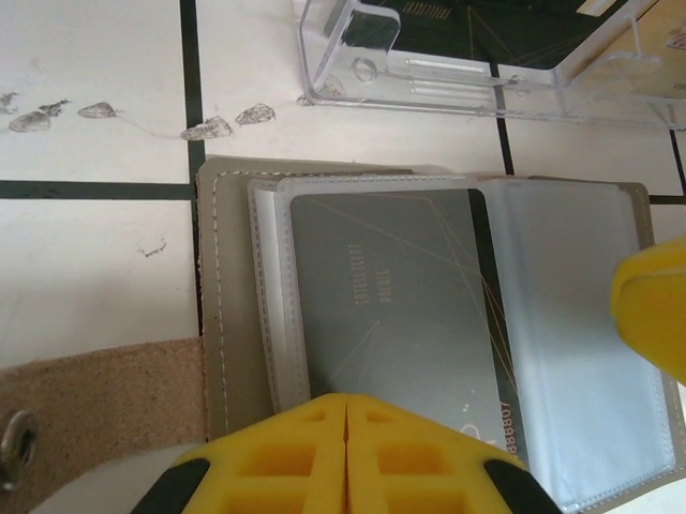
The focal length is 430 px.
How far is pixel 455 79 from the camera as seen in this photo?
0.448ft

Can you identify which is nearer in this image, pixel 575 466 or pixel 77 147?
pixel 77 147

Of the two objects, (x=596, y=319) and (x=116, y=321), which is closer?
(x=116, y=321)

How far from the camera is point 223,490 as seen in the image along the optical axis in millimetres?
58

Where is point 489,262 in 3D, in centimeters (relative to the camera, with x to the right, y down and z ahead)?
(4.0, 0.1, 11.5)

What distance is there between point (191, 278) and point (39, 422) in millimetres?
39

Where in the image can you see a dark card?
(504, 20)

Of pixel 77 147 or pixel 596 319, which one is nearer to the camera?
pixel 77 147

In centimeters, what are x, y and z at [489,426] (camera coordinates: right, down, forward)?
(3.7, 4.2, 10.6)

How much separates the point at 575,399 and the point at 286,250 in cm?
9.4

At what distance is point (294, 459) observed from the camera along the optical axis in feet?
0.239

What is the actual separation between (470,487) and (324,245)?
0.193 ft

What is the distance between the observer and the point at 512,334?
11.5cm

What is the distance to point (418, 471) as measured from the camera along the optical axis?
0.074m

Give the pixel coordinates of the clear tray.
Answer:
[429, 80]

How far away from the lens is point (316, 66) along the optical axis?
0.384 feet

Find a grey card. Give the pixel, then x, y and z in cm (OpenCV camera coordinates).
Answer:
[397,289], at (1.4, 0.7, 10.4)

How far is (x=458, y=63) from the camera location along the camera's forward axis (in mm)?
137

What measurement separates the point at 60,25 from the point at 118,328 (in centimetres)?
6.9

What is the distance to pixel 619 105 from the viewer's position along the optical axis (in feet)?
0.556
